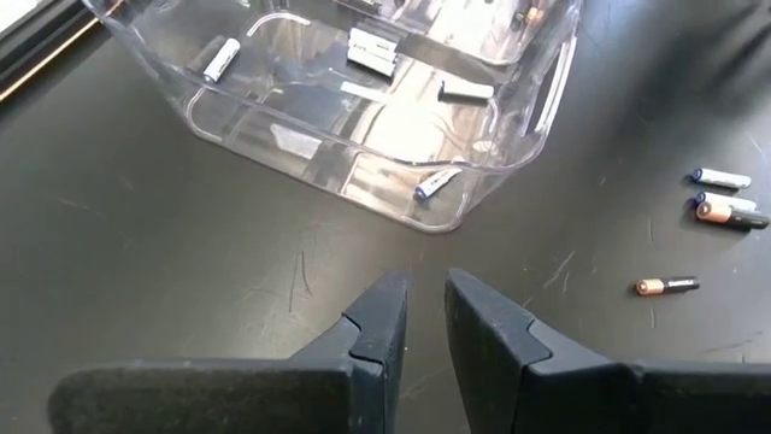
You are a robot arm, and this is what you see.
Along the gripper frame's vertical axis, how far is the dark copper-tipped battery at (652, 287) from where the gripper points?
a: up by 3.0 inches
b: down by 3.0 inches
b
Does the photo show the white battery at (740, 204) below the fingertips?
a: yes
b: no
b
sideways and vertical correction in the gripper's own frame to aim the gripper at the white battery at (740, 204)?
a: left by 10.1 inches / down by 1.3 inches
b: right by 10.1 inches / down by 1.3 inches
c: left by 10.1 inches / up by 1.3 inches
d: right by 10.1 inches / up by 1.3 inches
b
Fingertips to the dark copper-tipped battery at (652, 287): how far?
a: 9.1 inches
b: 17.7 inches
a
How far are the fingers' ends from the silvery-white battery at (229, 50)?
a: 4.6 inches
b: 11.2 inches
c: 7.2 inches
b
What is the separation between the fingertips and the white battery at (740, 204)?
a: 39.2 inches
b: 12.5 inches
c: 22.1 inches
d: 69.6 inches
b
